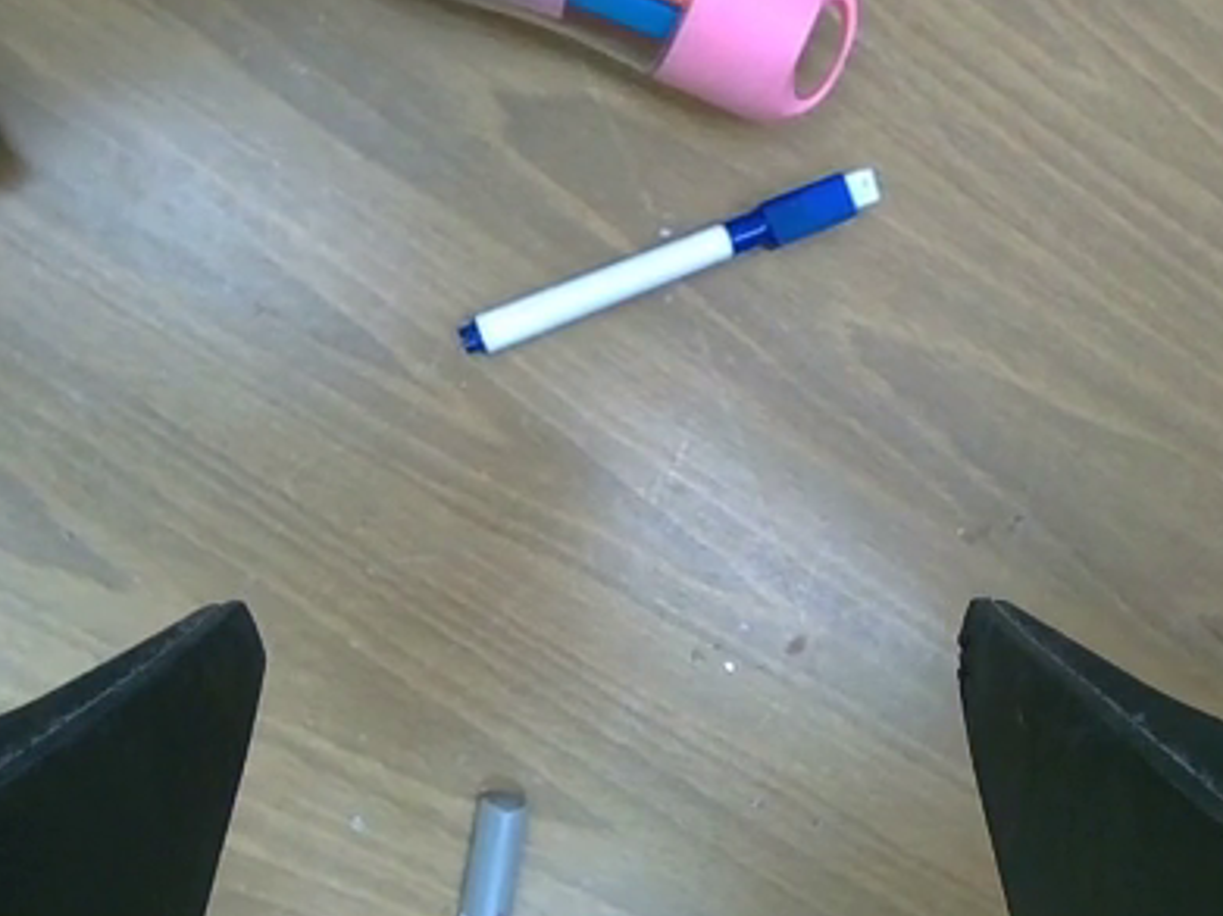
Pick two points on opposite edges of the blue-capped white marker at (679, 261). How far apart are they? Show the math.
Physical size ≈ 11.2 cm
Opposite edges: (465, 346), (878, 183)
Size in the image = sqrt((878 - 465)^2 + (346 - 183)^2) = 444 px
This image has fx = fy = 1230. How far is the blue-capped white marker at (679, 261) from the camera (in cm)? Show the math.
Depth = focal length * physical size / size in the image = 1230 * 11.2 / 444 = 31.0 cm
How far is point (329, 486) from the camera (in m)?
0.304
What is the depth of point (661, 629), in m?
0.321
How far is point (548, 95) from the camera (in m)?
0.308
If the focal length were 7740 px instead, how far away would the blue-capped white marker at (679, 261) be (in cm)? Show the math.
Depth = focal length * physical size / size in the image = 7740 * 11.2 / 444 = 195.2 cm
